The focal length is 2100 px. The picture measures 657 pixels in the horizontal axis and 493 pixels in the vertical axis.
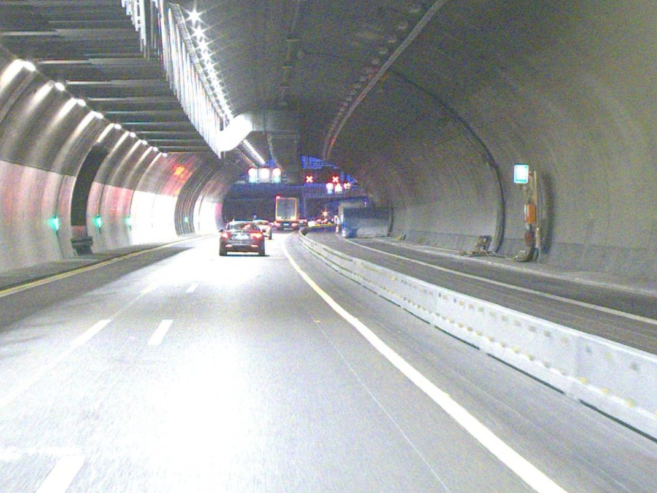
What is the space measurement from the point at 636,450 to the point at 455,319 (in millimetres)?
14735

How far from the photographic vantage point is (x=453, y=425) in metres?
15.7

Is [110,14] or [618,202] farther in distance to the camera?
[618,202]

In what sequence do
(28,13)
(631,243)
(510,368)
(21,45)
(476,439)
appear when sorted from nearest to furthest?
(476,439) < (510,368) < (28,13) < (21,45) < (631,243)

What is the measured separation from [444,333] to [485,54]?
38595 mm

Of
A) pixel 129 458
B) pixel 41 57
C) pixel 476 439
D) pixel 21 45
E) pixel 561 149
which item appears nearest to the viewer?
pixel 129 458

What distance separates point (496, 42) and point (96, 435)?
48228mm

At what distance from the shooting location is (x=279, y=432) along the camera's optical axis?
15086 millimetres

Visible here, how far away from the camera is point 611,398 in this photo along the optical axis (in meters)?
16.5

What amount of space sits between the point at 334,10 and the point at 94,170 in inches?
562

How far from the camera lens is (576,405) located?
57.9 feet

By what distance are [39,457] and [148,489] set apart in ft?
5.20

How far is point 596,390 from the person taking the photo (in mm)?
17092

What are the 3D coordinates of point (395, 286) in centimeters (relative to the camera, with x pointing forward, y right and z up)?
(4197, 133, -78)

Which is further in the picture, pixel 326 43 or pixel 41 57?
pixel 326 43

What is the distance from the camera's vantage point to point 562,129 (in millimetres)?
66183

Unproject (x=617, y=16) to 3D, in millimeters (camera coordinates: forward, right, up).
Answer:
(46437, 6348, 5025)

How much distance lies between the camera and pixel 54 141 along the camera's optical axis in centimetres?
6122

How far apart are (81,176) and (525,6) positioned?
81.4 feet

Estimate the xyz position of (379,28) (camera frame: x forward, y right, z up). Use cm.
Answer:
(7102, 172, 730)

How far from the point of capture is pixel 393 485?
40.0ft

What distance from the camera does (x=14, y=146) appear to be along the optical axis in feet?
175

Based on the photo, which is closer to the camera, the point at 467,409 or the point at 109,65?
the point at 467,409
